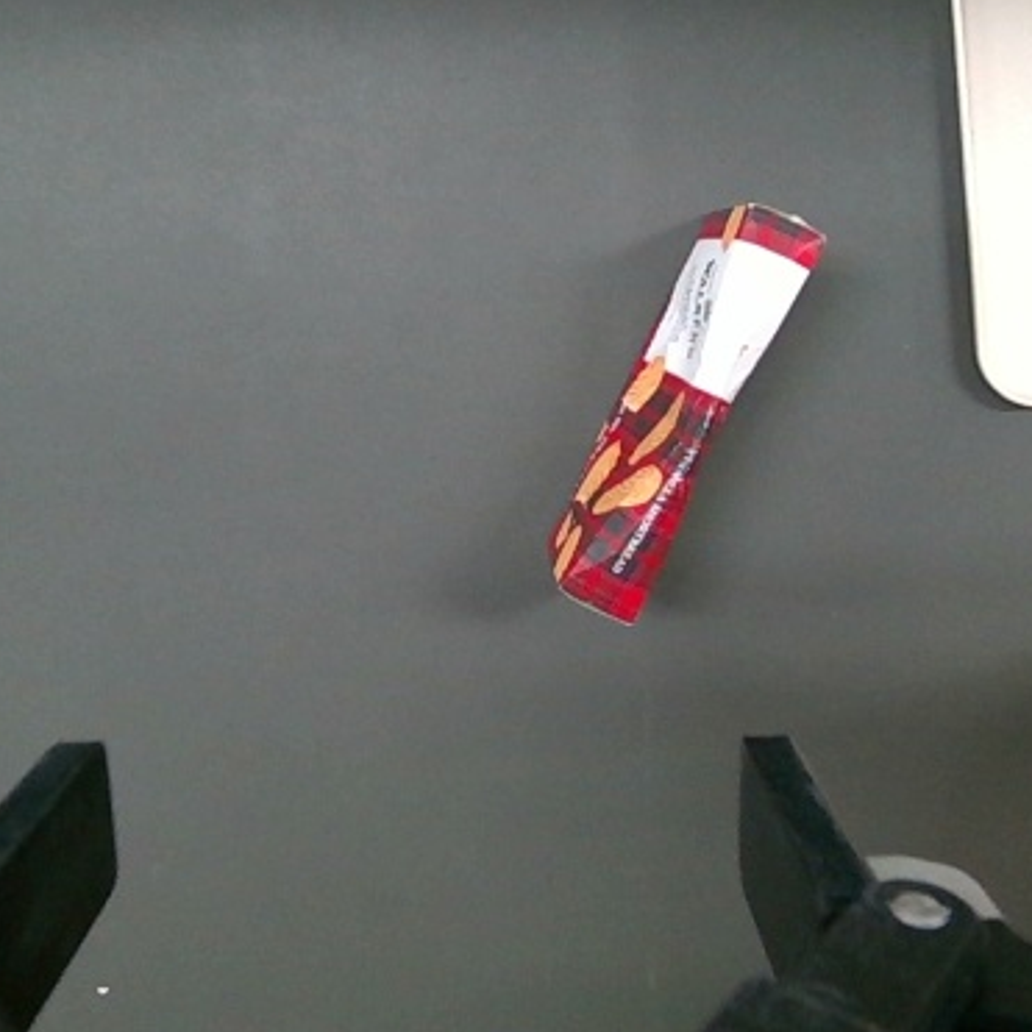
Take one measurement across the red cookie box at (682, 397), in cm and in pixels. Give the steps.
Real size ≈ 21.0 cm
Edges: (579, 603), (777, 210)
Apparent size = √((777 - 579)² + (603 - 210)²) = 440 px
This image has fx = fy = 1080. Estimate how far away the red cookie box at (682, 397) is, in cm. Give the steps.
Depth = focal length × real size / apparent size = 1080 × 21.0 / 440 = 51.5 cm
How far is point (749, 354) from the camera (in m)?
0.509
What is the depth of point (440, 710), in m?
0.641
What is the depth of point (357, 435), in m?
0.628
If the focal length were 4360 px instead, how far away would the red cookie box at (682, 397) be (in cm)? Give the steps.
Depth = focal length × real size / apparent size = 4360 × 21.0 / 440 = 208.1 cm
